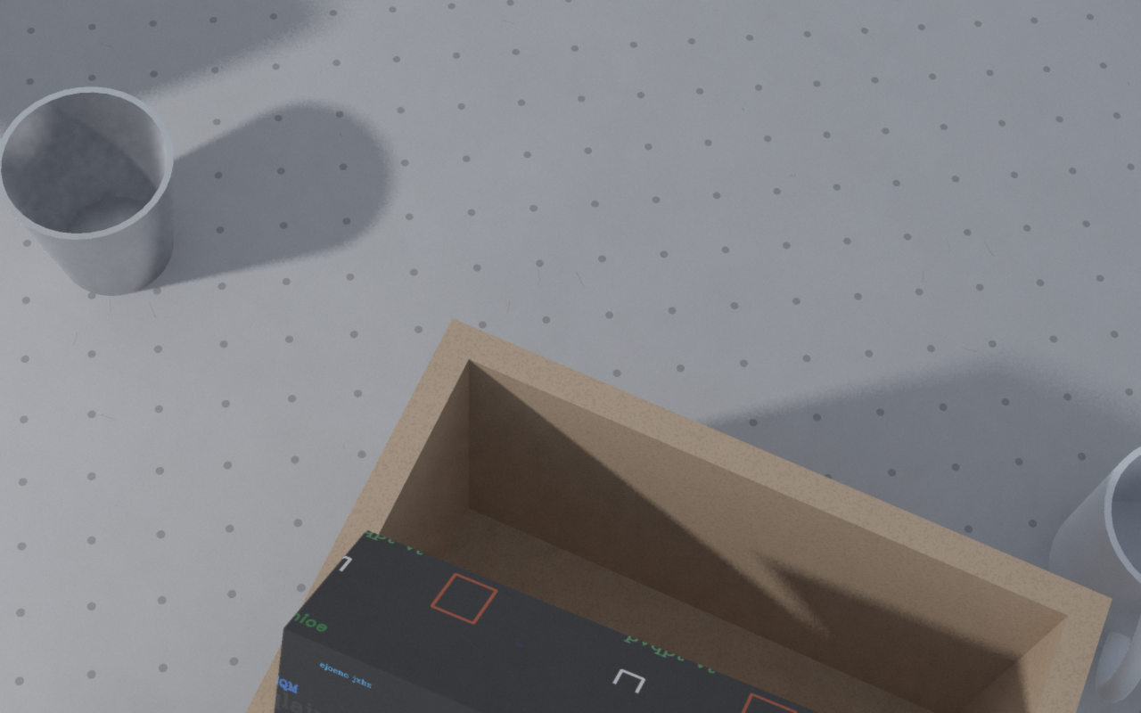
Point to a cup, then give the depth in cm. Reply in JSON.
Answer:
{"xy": [93, 186], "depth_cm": 85.3}

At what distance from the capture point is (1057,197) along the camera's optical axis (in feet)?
2.942

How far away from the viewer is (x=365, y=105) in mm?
897

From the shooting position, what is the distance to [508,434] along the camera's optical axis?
0.707 metres

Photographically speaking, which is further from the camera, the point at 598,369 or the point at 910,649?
the point at 598,369

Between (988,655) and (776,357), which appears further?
(776,357)

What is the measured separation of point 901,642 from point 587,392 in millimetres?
179

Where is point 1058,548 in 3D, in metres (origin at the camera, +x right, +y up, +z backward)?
(0.222, -0.087, -0.804)

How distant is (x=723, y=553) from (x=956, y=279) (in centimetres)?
23.3

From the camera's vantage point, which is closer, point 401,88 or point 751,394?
point 751,394

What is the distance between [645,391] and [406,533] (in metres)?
0.194

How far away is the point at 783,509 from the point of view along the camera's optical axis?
65.5cm

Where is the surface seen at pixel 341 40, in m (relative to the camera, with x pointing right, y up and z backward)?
(-0.118, 0.163, -0.912)

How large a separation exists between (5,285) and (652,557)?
1.111 feet

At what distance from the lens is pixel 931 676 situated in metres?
0.742

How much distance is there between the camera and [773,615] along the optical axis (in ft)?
2.495

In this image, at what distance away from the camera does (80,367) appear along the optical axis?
830 millimetres

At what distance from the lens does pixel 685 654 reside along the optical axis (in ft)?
2.580
